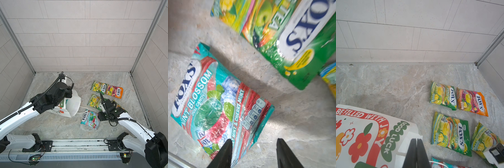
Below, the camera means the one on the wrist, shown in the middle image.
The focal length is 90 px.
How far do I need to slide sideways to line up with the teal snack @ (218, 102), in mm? 48 millimeters left
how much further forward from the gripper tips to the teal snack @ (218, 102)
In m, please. ~0.048 meters
